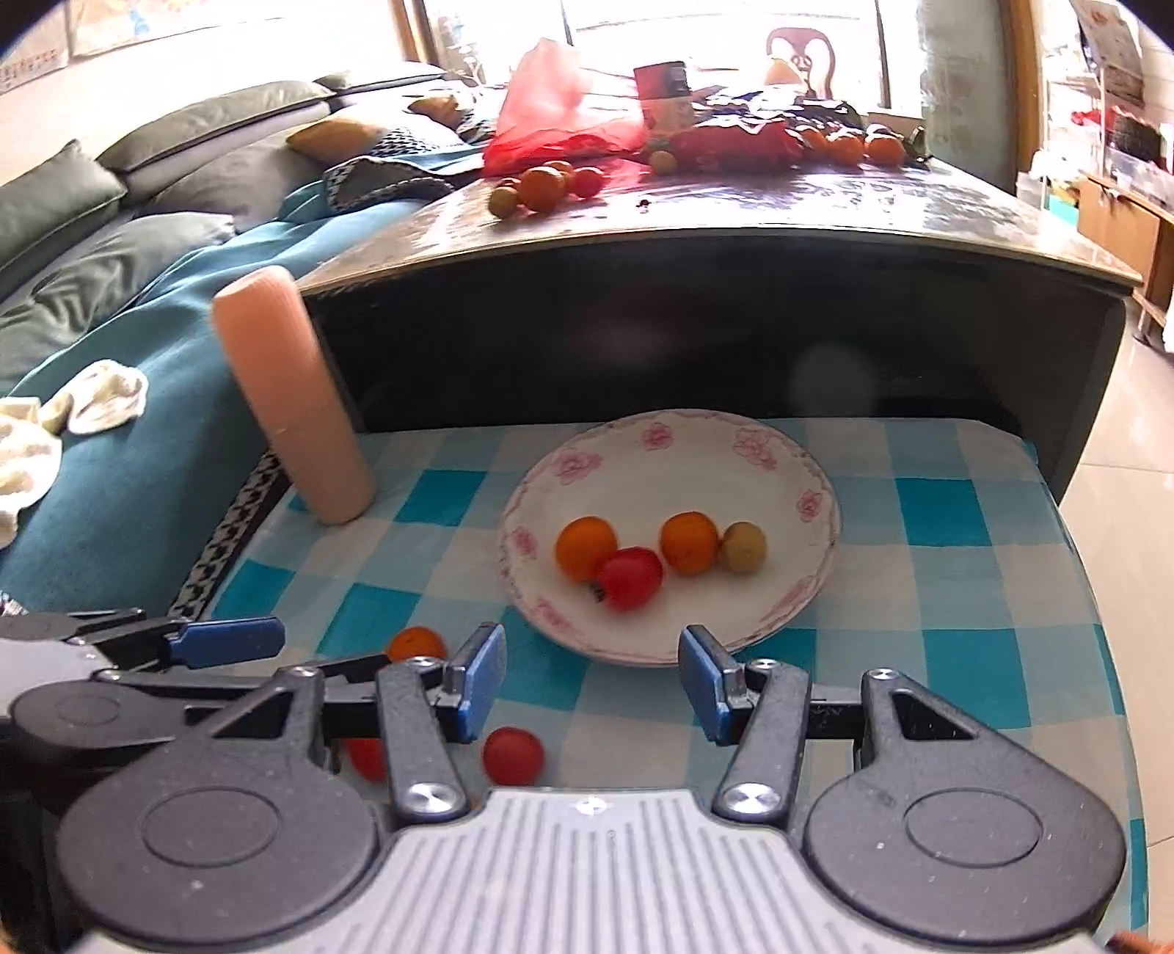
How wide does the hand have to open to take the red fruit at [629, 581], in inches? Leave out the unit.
1.4

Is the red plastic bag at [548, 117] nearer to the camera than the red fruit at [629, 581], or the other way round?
red fruit

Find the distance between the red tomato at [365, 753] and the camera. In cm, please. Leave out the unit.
21.0

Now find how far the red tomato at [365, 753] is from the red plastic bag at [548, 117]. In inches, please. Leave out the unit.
29.7

